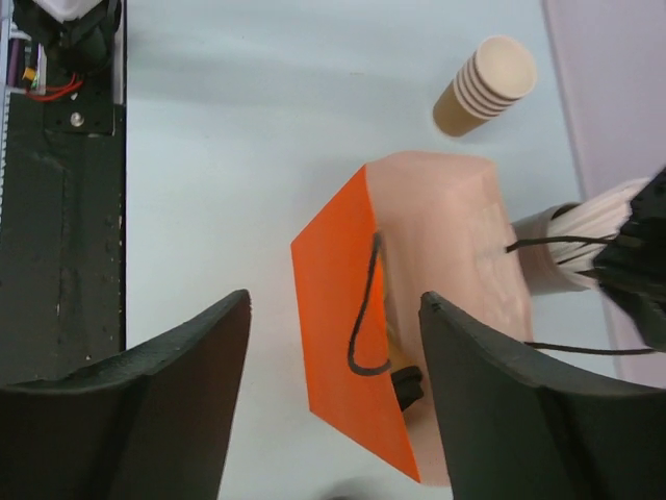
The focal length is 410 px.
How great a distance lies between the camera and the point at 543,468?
64 millimetres

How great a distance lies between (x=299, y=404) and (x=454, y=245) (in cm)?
27.1

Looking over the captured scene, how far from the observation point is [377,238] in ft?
0.894

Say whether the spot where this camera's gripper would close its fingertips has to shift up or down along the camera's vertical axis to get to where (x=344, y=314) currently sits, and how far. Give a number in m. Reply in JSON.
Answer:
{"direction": "down", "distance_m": 0.033}

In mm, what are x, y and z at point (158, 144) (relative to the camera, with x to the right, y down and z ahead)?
(-222, -135, 502)

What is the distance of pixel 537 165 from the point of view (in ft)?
2.212

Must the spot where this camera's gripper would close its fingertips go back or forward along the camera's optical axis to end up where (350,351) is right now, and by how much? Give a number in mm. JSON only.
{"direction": "forward", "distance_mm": 171}

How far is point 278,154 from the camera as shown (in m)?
0.544

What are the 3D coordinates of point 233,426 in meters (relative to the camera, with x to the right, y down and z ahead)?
(-0.120, 0.200, 0.465)

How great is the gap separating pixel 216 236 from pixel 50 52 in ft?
0.866

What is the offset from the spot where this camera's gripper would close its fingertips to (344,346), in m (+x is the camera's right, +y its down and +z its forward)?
(0.007, 0.061, 0.190)

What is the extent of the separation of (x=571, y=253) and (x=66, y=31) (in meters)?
0.614

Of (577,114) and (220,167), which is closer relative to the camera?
(220,167)

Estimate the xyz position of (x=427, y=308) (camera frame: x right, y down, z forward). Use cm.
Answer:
(3.0, 1.9, 13.7)

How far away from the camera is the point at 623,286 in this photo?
0.201m

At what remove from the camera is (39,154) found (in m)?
0.457

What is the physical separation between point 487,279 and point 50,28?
471 mm

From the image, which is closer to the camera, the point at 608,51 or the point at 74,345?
the point at 74,345

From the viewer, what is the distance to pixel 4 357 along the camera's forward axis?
1.352 feet

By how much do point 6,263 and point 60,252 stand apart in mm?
51

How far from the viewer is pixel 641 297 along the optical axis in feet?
0.686

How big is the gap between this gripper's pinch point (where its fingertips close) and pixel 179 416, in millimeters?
75

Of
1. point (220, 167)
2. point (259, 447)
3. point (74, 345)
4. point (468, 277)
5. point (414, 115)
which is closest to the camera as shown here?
point (468, 277)

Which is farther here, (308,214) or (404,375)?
(308,214)

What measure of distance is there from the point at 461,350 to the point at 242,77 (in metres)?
0.545

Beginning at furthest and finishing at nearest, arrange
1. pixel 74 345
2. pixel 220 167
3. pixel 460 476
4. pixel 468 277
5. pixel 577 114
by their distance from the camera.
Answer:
pixel 577 114, pixel 220 167, pixel 74 345, pixel 468 277, pixel 460 476

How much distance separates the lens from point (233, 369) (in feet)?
0.410
